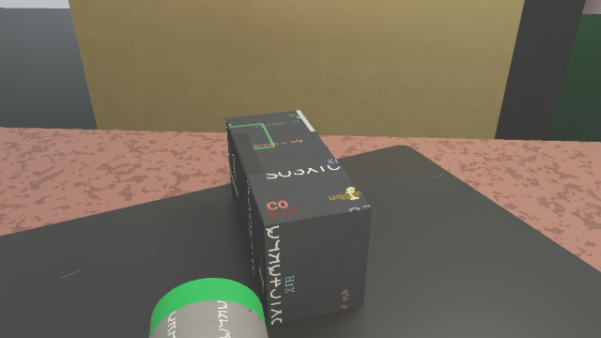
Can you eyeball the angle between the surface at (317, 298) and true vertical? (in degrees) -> 0°.
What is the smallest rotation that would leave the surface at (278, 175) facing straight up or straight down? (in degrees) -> 0°.
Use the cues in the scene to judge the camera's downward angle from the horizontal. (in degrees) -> 29°.
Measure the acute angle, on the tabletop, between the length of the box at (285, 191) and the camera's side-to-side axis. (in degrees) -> 74°.
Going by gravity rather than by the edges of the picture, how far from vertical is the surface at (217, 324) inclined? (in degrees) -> 78°.
